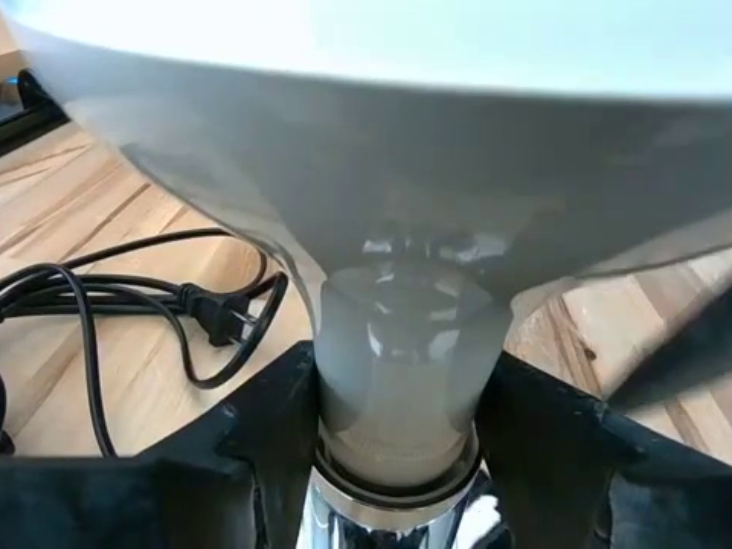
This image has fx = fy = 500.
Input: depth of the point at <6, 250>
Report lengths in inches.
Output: 12.6 in
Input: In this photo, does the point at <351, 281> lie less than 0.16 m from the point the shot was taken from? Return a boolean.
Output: true
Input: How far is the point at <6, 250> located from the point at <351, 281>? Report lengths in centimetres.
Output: 35.1 cm
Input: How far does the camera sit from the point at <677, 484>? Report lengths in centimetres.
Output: 4.8 cm
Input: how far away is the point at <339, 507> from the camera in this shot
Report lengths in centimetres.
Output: 9.6 cm
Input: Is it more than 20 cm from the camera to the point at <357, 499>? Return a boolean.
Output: false
